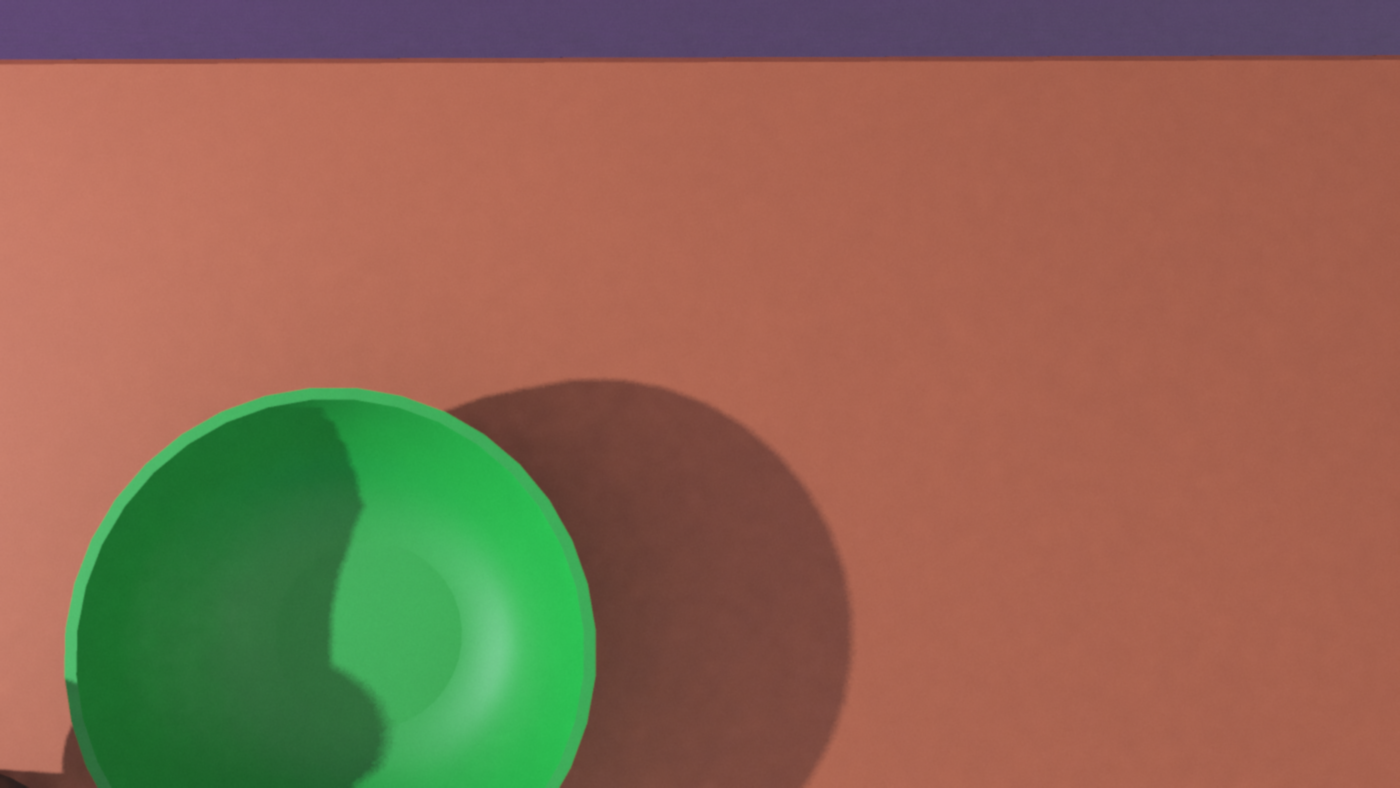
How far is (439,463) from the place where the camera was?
0.429m

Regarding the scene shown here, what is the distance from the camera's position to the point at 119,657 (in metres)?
0.415

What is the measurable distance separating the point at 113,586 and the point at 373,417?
0.080 m

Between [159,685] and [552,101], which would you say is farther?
[552,101]

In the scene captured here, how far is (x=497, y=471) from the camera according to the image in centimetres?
41.4

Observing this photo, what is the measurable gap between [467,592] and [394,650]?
26 mm

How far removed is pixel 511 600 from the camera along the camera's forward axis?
0.437m

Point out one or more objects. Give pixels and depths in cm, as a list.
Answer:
- bowl (330,608): 44.3 cm

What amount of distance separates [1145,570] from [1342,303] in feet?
0.311

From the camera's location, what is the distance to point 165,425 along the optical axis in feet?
1.476

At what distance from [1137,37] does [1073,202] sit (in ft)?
2.005

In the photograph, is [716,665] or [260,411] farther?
[716,665]

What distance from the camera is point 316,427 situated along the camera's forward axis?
16.57 inches

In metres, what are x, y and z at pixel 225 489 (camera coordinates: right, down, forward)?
(-0.128, 0.026, 0.427)

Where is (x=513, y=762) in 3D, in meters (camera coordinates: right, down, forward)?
(-0.050, 0.098, 0.423)

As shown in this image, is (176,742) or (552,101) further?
(552,101)

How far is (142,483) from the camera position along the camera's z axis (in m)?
0.399

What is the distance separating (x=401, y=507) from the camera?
0.443m
